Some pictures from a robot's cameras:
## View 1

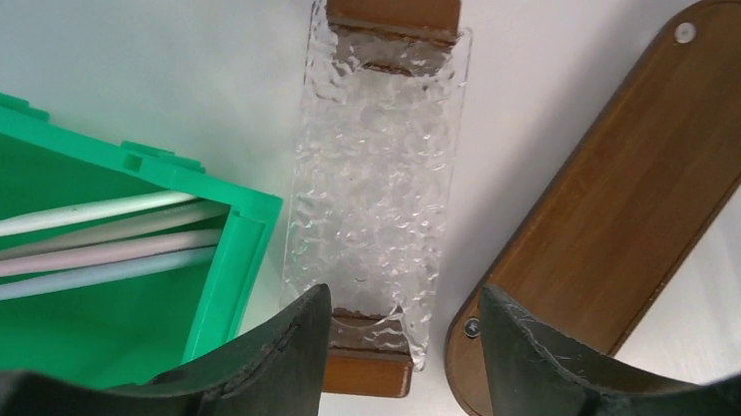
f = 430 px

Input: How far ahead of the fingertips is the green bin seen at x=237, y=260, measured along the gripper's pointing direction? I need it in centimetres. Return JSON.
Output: {"value_cm": 5.8}
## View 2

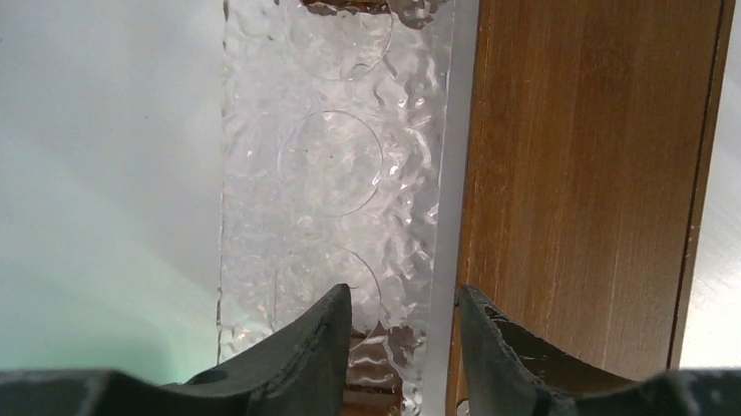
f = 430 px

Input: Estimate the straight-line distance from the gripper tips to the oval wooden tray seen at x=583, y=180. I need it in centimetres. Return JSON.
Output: {"value_cm": 9.1}
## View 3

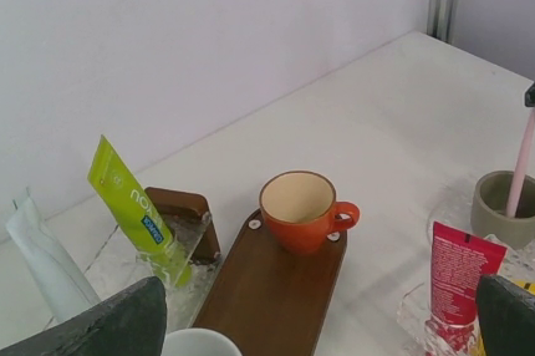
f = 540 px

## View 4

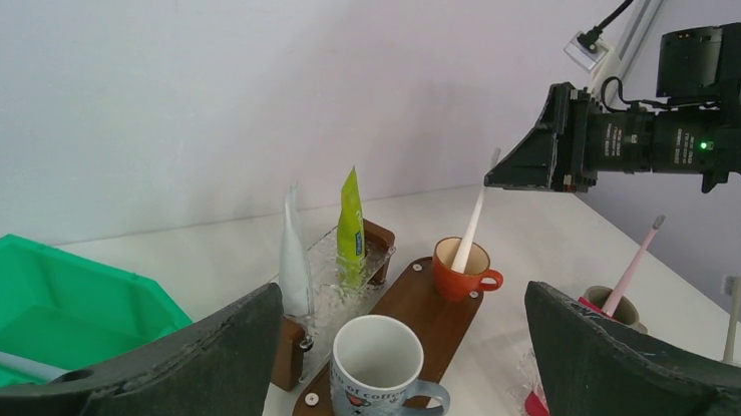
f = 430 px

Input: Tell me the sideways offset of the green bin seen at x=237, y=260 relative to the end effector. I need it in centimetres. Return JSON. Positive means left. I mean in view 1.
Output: {"left_cm": 9.0}
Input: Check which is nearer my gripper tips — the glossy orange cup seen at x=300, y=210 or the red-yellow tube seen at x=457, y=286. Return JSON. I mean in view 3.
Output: {"value": "red-yellow tube"}
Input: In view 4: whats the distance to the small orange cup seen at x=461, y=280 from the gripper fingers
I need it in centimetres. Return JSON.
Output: {"value_cm": 32.6}
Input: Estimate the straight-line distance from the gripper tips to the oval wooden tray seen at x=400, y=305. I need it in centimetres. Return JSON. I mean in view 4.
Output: {"value_cm": 34.0}
